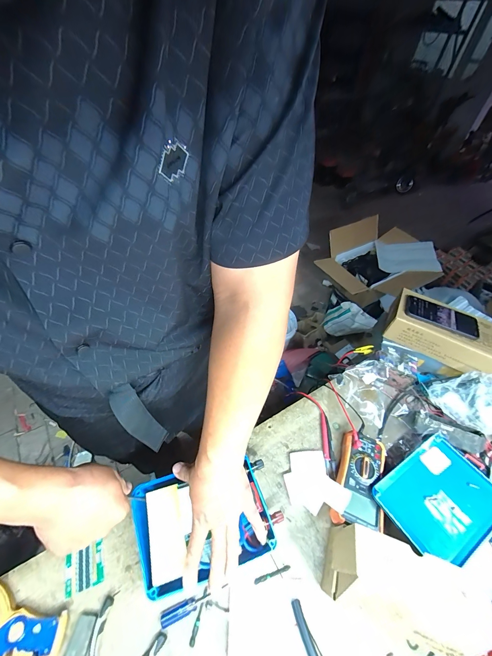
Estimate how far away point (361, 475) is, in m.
0.495
